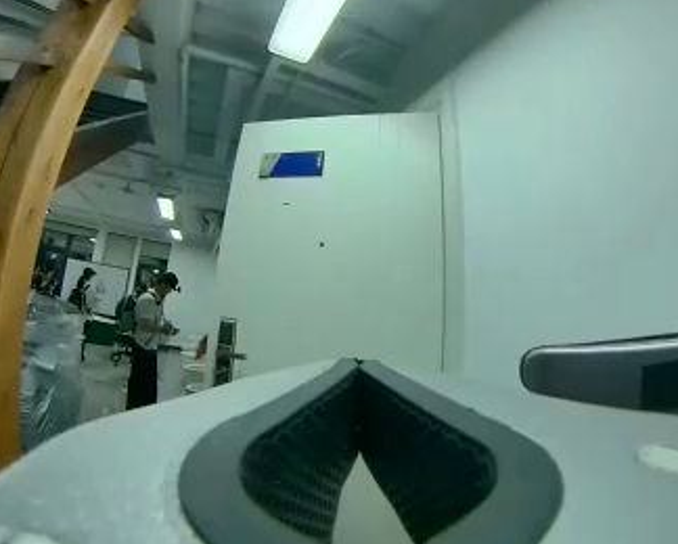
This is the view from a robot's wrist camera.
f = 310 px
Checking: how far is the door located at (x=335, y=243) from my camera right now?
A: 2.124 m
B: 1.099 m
B
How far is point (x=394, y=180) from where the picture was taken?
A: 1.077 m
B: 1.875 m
A
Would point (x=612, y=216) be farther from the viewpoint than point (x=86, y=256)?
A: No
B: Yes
A
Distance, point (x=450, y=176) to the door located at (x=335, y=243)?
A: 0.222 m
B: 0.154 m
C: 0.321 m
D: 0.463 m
D
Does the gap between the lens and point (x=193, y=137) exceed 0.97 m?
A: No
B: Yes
B
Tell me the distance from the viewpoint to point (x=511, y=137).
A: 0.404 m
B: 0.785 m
B
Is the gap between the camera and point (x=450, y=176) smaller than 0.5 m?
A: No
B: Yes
A
